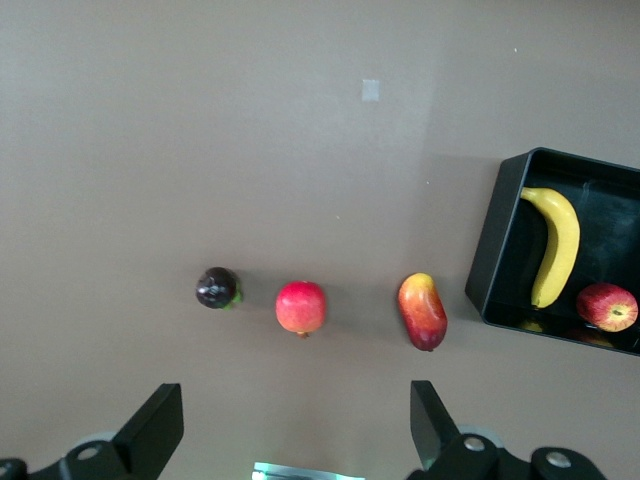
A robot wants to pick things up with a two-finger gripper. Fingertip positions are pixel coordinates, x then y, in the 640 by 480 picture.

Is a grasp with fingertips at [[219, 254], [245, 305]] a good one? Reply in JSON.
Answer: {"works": false, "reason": "slips"}

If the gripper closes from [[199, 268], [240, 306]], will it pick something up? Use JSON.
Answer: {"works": true}

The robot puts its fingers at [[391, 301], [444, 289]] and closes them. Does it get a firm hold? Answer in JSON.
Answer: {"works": true}

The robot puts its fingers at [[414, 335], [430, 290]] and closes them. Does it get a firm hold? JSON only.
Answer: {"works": false, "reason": "too_narrow"}

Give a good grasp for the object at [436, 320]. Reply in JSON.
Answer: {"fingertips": [[396, 320], [447, 304]]}

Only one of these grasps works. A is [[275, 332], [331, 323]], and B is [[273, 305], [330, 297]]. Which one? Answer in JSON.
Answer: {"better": "B", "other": "slips"}

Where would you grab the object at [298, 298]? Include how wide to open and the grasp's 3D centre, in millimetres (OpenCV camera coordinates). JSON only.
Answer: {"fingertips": [[272, 299], [330, 311]], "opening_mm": 90, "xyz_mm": [-32, 93, 586]}

